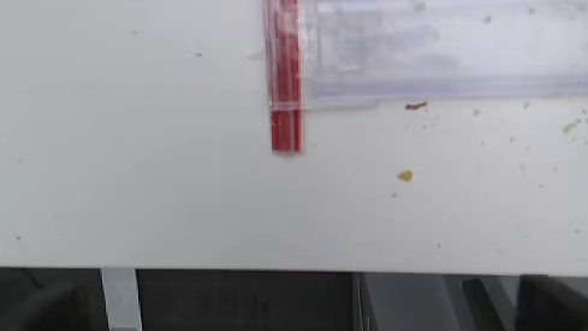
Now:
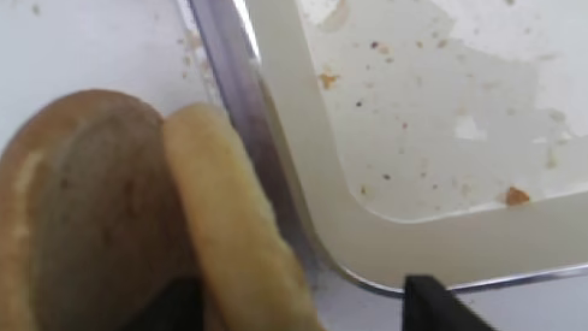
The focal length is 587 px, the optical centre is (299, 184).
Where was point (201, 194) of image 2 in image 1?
out of view
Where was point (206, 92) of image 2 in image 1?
out of view
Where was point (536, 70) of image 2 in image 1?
out of view
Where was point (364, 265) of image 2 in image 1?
out of view
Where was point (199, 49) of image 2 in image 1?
out of view
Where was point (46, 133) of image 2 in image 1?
out of view
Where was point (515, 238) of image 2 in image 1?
out of view
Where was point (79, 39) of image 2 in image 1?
out of view
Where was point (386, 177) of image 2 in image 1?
out of view
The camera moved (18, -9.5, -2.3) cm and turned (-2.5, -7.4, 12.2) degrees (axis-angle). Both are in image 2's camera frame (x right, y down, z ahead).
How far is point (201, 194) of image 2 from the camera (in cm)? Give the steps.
In image 1: out of view, so can't triangulate
Depth ~ 9.9 cm
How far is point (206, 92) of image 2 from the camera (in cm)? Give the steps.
In image 1: out of view, so can't triangulate
Depth ~ 17.1 cm
